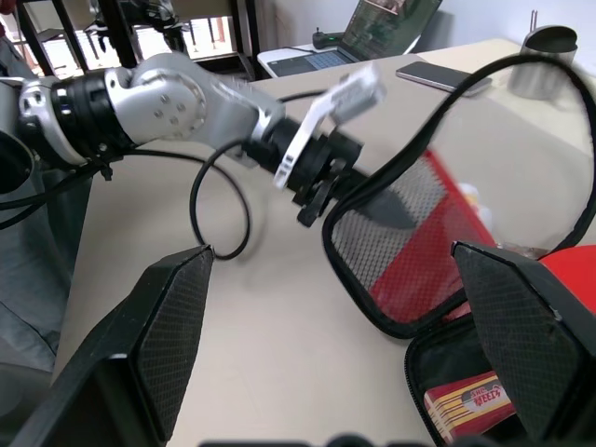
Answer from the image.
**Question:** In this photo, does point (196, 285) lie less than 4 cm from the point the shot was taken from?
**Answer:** No.

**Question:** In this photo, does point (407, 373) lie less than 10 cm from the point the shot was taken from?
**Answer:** No.

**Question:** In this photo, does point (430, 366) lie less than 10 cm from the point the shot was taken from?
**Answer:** No.

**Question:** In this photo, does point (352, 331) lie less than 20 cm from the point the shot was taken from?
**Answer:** No.

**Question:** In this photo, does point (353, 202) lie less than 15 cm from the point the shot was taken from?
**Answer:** No.

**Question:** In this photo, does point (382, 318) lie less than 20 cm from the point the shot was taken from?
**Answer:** No.

